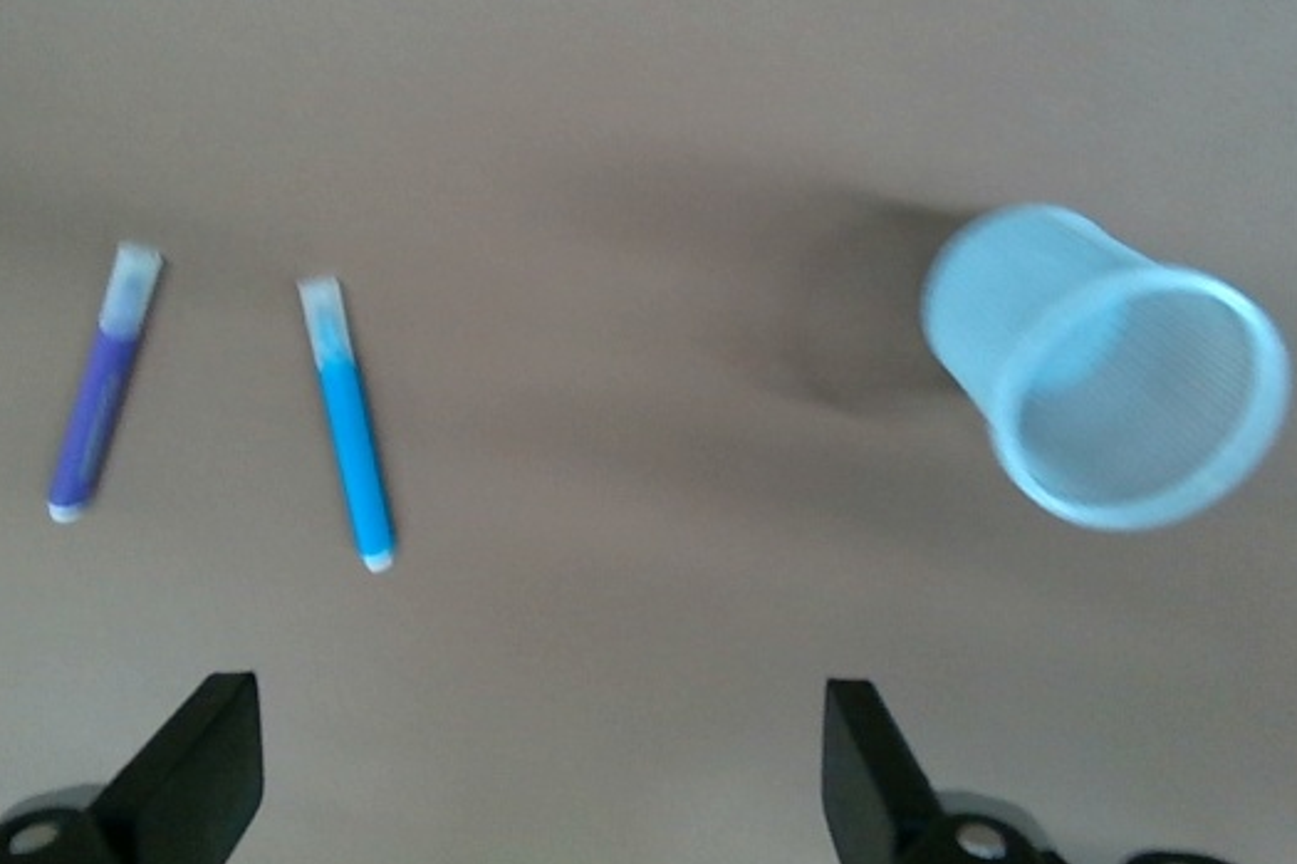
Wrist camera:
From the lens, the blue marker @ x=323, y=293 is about thirty-nine centimetres away.
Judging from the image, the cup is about thirteen centimetres long.
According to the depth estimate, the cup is thirty-eight centimetres from the camera.
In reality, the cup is eight centimetres wide.
